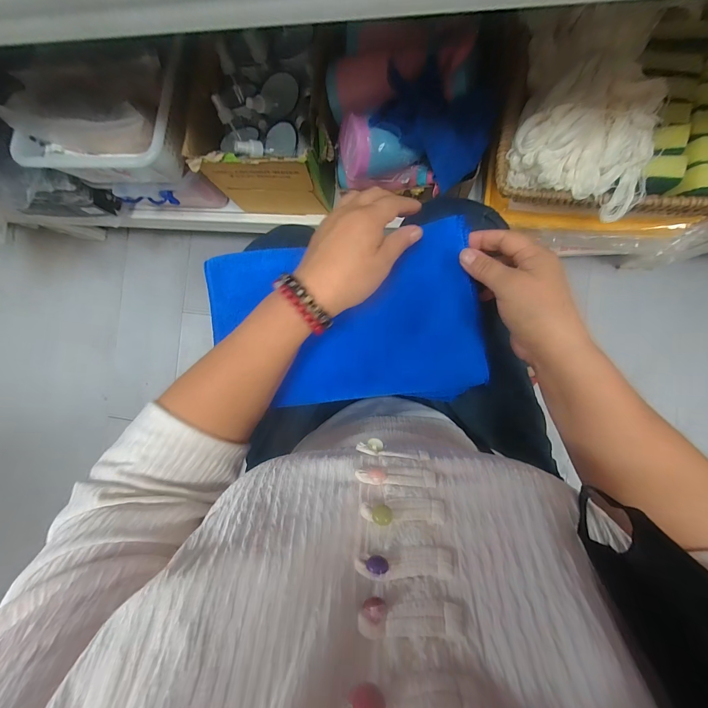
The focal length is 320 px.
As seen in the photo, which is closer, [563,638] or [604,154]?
[563,638]

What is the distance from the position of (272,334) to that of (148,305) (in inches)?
33.43

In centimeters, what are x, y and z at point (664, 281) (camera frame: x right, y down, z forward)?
(72.1, -16.8, 75.3)

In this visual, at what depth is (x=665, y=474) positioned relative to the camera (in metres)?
0.233

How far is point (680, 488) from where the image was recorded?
0.230 metres

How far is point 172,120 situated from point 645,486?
70.5 centimetres

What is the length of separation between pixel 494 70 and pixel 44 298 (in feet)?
4.357

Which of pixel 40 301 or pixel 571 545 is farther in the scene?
pixel 40 301

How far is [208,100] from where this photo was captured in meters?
0.497

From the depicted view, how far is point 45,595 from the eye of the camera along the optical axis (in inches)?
6.87

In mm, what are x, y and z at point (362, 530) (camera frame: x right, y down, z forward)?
(5, 107, 196)

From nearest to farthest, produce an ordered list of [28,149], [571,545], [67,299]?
[571,545], [28,149], [67,299]

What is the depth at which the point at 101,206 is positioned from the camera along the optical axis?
64.3 cm

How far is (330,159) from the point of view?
0.501 metres

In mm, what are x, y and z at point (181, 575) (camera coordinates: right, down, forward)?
(-81, 104, 153)

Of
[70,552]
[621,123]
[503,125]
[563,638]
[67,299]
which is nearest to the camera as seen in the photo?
[563,638]

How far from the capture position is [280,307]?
260mm

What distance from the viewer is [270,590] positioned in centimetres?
16.0

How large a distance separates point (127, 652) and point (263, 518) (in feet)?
0.245

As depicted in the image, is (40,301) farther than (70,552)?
Yes

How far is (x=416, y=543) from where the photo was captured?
186mm

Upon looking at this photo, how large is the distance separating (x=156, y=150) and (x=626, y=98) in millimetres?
601

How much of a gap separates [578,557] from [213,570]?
0.595ft
